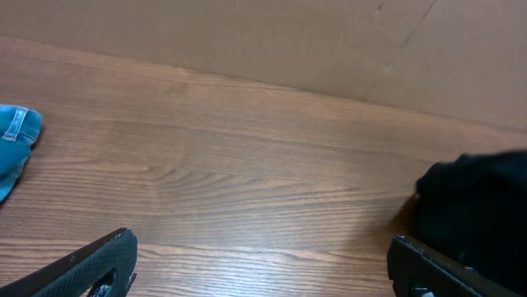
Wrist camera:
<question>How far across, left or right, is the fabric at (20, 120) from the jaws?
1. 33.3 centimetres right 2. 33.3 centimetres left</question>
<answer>2</answer>
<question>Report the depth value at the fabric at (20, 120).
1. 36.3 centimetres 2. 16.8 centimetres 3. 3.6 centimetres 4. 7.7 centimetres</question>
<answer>1</answer>
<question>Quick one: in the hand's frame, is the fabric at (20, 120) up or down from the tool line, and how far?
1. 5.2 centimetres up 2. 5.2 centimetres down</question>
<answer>2</answer>
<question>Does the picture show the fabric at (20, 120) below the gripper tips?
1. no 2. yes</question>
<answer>1</answer>
